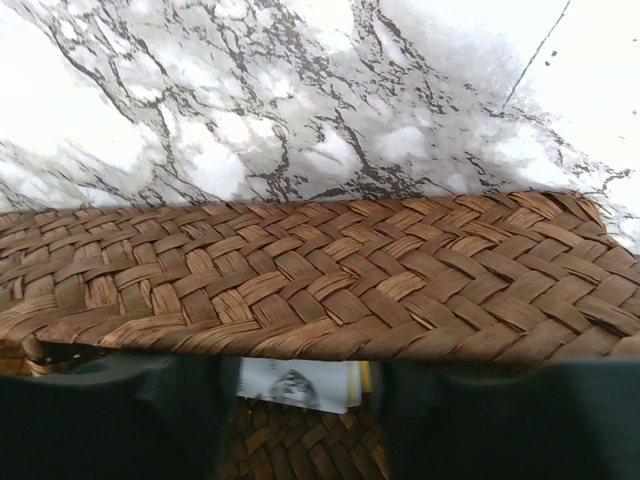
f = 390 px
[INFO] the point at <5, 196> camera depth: 171mm
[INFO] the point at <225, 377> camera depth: 99mm
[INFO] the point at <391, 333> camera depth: 82mm
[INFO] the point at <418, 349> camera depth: 81mm
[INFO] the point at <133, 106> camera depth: 141mm
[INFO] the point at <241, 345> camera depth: 84mm
